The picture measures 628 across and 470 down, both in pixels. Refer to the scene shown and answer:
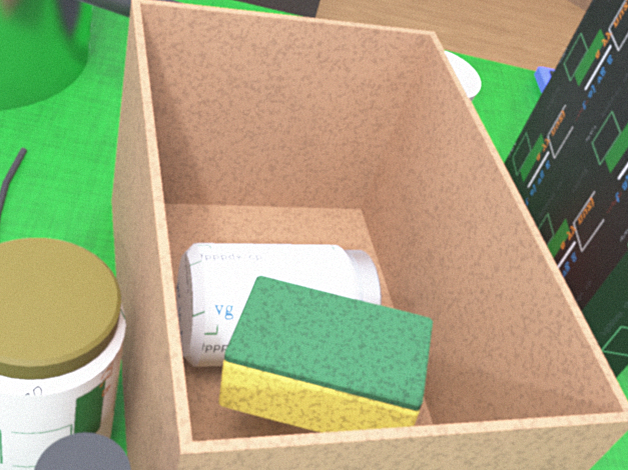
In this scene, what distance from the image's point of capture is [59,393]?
373 mm

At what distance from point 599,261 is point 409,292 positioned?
5.18 inches

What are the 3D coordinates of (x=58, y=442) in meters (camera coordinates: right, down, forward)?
(-0.083, 0.068, 0.267)

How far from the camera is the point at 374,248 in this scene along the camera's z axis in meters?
0.63

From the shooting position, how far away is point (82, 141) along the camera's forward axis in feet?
2.10

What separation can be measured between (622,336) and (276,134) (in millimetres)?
274

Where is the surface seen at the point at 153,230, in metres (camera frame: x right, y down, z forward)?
(-0.073, -0.002, 0.374)

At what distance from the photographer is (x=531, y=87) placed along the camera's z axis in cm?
86.9

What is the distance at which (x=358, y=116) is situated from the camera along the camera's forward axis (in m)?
0.59

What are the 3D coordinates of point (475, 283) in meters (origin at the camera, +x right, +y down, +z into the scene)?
(0.096, 0.029, 0.484)

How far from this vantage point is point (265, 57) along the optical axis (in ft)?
1.75

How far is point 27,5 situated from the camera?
588 millimetres

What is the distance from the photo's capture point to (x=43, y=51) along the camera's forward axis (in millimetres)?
628

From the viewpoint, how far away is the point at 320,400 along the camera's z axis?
0.41m
